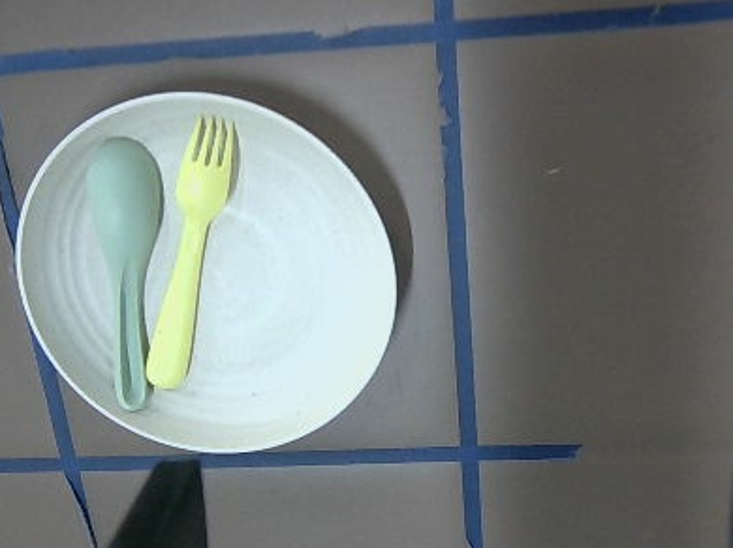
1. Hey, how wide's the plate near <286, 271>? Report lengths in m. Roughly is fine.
0.20 m
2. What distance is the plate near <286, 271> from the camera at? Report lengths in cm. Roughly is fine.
47 cm
